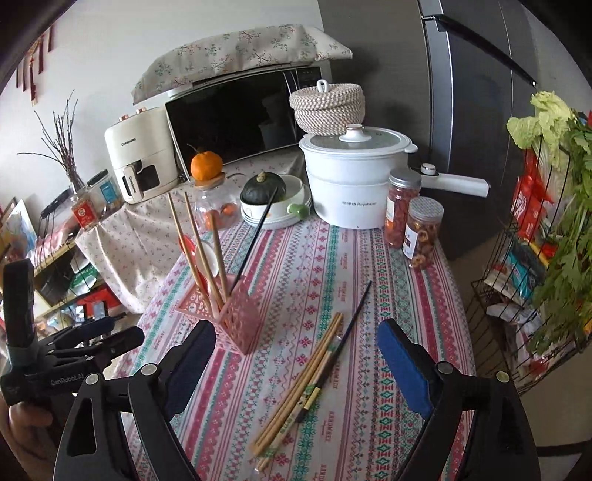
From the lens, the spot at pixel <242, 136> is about 560 mm away.
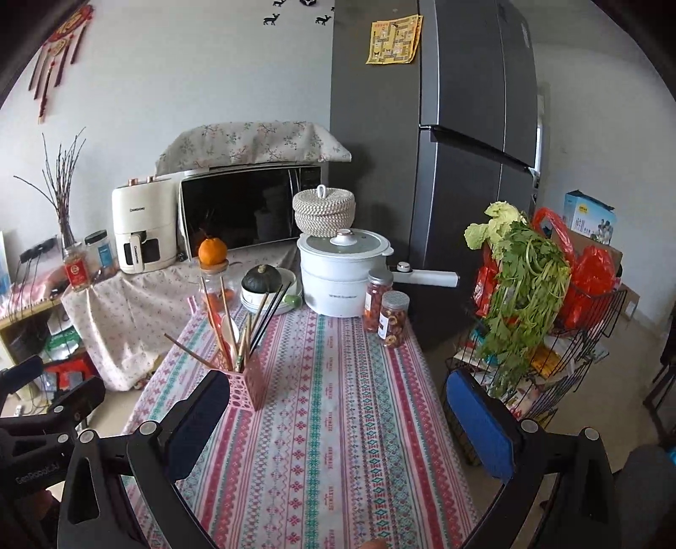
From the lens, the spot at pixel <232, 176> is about 647 mm away.
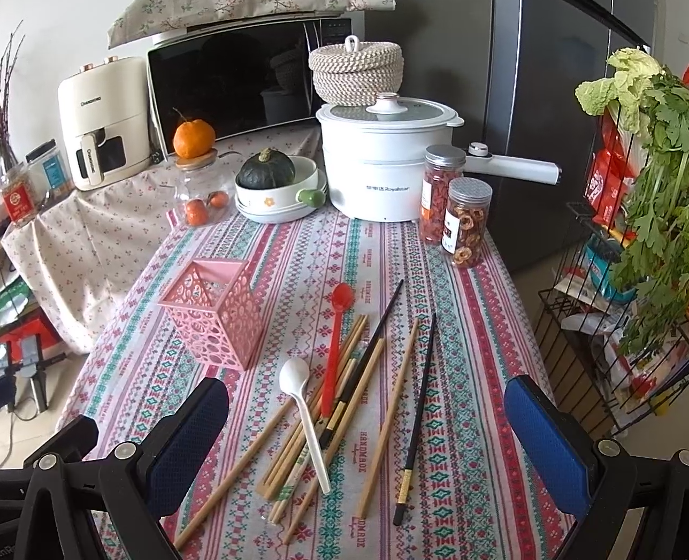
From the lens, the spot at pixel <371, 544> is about 197 mm away.
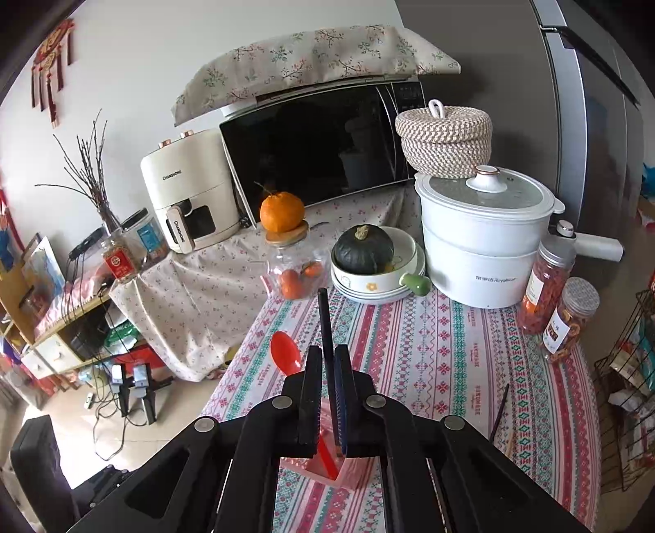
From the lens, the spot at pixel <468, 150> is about 287 mm away.
